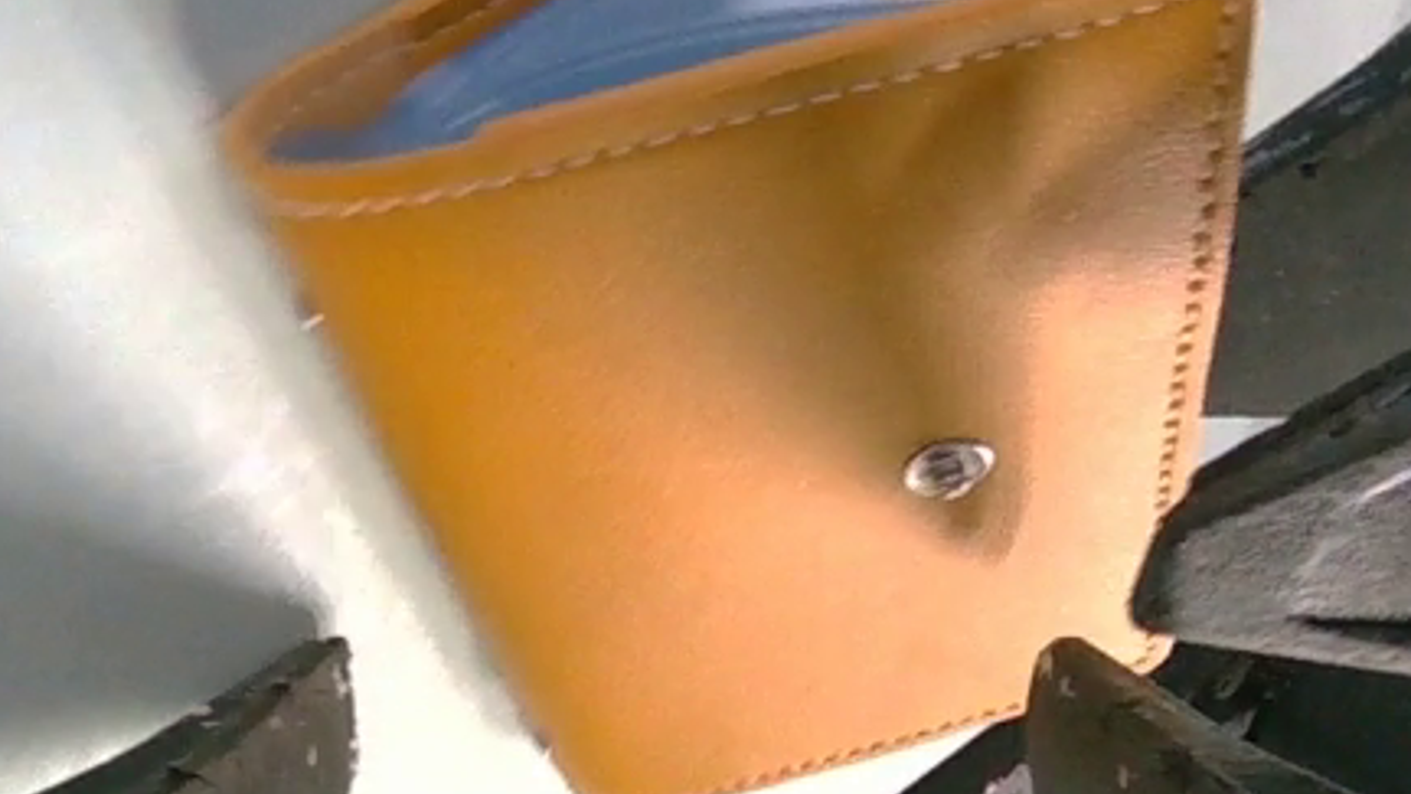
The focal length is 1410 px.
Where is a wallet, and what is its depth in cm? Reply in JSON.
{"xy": [752, 230], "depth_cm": 11.2}
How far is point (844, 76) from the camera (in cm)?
10.5
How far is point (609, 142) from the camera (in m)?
0.106
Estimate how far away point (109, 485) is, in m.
0.121
